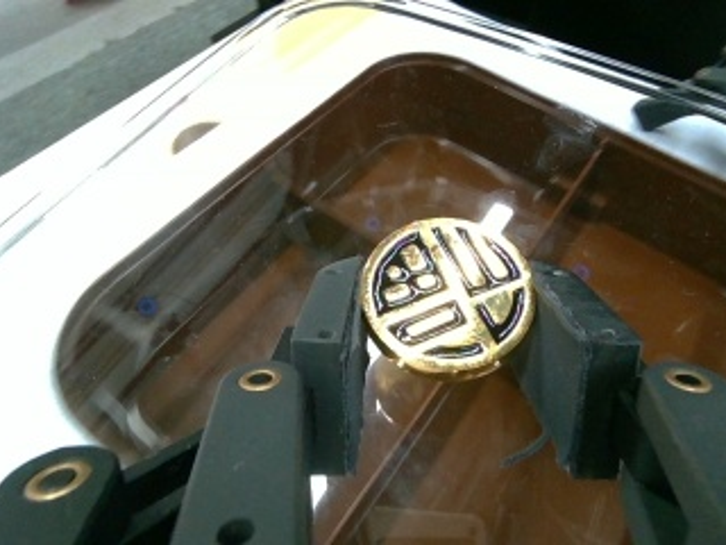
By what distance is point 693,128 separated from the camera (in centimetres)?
33.1

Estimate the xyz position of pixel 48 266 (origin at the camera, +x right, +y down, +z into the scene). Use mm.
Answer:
(-167, -3, 274)

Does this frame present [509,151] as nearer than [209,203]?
No

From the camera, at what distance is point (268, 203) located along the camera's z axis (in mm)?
261

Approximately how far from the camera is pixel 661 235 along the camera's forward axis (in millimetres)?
265

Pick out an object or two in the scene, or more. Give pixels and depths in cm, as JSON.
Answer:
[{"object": "knob", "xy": [445, 298], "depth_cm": 9.3}]

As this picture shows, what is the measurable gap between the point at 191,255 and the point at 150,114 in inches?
6.15

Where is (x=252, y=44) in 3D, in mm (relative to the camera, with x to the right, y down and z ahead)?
(-83, -174, 382)

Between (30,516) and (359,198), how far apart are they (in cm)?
25.4

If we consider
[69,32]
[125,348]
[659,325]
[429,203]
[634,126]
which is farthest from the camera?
[69,32]

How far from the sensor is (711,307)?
0.827 feet

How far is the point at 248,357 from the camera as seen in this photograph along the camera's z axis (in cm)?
24.1

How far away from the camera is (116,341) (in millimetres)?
217

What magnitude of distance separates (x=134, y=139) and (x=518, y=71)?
0.913ft

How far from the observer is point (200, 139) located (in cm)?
32.5

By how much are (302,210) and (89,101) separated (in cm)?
97.3

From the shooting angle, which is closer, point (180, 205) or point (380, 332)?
point (380, 332)

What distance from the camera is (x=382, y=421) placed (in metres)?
0.222
